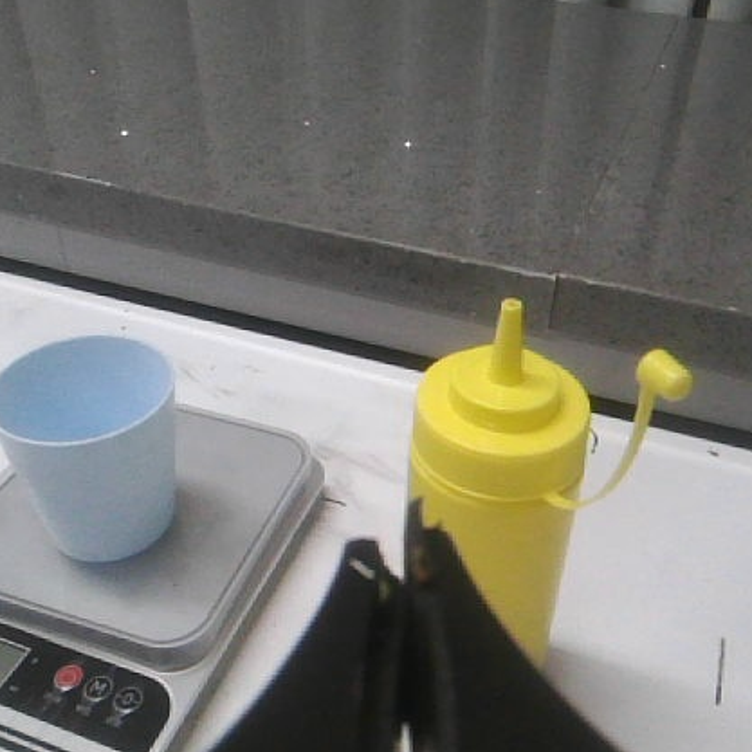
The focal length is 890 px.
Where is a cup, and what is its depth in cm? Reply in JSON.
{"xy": [87, 446], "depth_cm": 34.3}
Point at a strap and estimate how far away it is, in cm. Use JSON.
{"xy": [646, 401], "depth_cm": 24.1}
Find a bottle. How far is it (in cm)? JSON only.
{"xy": [500, 491], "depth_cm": 29.8}
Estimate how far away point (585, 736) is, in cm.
7.0
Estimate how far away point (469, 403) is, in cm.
29.6
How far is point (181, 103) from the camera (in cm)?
72.2
